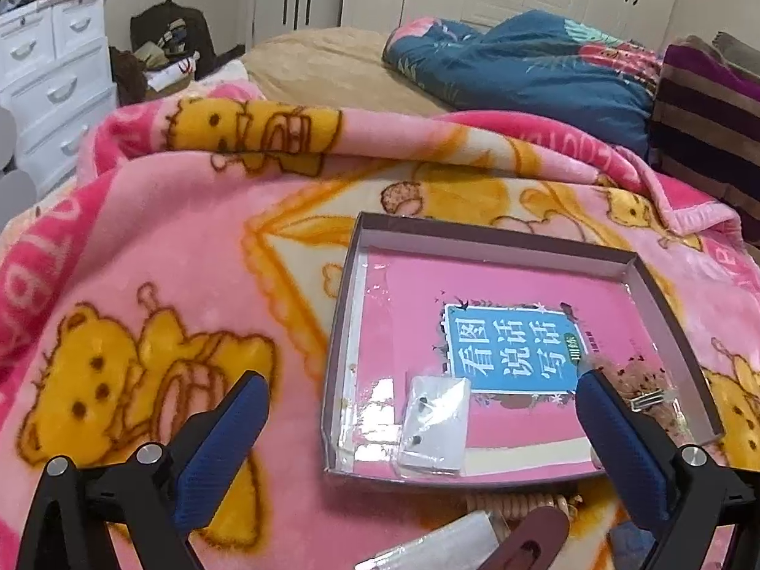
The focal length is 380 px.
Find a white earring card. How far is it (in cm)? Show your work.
Position in the image: (436, 425)
Edge pixels: (403, 422), (467, 428)
Apparent span = √((467 - 403)² + (428 - 422)²) = 64 px
True span ≈ 4.0 cm
Distance = focal length · true span / apparent span = 380 · 4.0 / 64 = 23.8 cm
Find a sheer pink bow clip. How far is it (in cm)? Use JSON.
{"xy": [645, 385], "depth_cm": 24.6}
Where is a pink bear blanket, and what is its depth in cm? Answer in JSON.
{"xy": [175, 262], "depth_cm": 28.7}
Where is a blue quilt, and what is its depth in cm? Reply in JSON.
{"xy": [531, 66], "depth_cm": 58.9}
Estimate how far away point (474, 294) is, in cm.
33.3
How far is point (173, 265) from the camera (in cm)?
28.4
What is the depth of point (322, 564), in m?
0.158
